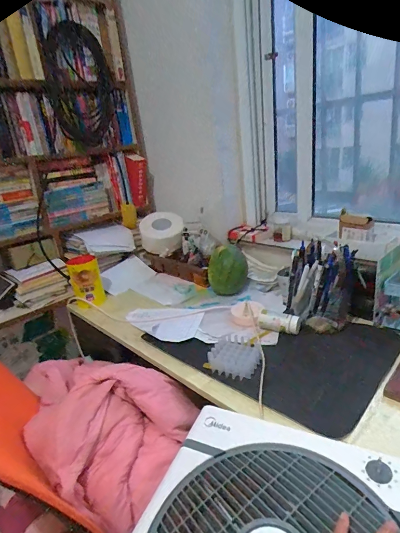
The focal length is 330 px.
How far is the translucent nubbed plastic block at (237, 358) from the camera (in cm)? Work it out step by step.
Edge pixels: (208, 351), (256, 368)
Physical size ≈ 12.1 cm
Size in pixels = √((256 − 208)² + (368 − 351)²) = 51 px
Distance = focal length × physical size ÷ size in pixels = 330 × 12.1 ÷ 51 = 78.3 cm
